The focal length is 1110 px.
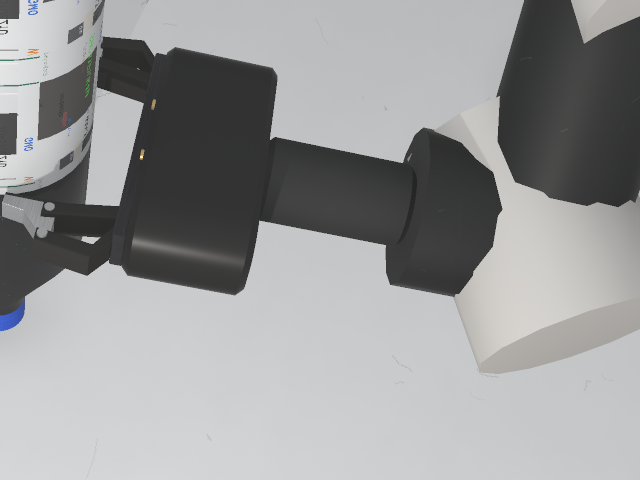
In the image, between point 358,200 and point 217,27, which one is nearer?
point 358,200

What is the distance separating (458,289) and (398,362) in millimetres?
143

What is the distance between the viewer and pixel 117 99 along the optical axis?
72.5 centimetres

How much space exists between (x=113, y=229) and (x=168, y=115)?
65mm

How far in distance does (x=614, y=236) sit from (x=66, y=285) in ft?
1.10

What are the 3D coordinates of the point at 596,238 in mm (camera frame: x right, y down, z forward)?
(127, -1, 511)

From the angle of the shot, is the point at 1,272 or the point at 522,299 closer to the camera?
the point at 522,299

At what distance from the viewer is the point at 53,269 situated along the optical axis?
570 mm

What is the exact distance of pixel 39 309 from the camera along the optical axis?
2.197 feet

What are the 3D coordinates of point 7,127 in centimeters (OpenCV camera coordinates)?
(-13.3, -4.8, 47.2)

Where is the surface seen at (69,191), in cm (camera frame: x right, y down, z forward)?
(-12.0, -2.3, 53.3)

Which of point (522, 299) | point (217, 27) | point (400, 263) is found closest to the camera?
point (522, 299)

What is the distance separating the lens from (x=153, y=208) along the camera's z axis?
490 millimetres

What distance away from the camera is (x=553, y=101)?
1.653 feet

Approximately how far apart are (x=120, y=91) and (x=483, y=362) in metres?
0.23

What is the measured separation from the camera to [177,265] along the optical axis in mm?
499

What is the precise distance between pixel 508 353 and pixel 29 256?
9.42 inches

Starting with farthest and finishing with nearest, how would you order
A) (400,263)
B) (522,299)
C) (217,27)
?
1. (217,27)
2. (400,263)
3. (522,299)

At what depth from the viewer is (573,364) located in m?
0.68

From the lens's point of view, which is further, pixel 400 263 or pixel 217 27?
pixel 217 27

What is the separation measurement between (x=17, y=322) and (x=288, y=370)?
161 millimetres

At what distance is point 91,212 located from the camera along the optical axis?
1.640ft

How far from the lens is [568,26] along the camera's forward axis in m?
0.49
